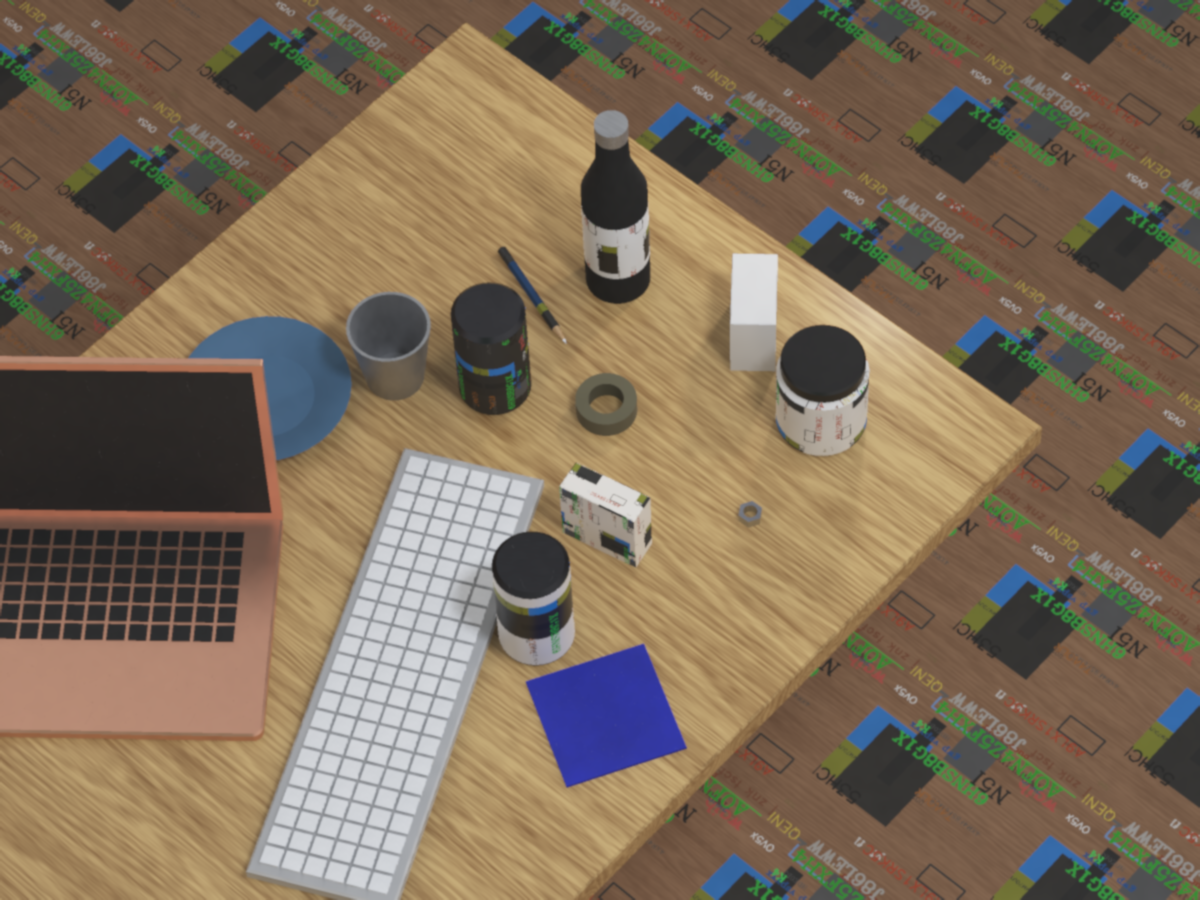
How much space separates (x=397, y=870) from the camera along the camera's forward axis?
3.151m

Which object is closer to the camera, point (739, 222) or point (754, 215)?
point (739, 222)

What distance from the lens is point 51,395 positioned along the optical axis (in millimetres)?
3230

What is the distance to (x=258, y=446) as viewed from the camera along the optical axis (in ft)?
10.725

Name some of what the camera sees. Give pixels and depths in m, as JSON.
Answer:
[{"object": "can", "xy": [533, 598], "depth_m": 3.167}, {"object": "cup", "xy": [390, 343], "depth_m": 3.433}]

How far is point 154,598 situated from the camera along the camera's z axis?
10.829ft

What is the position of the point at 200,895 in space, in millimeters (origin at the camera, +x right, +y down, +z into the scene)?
(-333, 372, 3159)

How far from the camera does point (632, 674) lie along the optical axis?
10.684 feet

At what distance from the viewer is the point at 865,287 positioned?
444.2 cm

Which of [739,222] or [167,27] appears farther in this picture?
[167,27]

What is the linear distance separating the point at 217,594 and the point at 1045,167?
157.1cm

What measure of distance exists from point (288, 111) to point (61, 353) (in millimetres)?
431

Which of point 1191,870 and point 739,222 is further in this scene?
point 1191,870

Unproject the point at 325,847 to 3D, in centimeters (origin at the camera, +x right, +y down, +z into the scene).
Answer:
(-22.9, 33.2, 316.1)

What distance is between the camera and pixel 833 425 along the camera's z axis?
10.914 ft

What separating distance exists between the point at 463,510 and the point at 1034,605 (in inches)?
41.90

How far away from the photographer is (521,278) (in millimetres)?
3478

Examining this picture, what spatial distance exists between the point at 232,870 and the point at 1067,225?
1.685 m
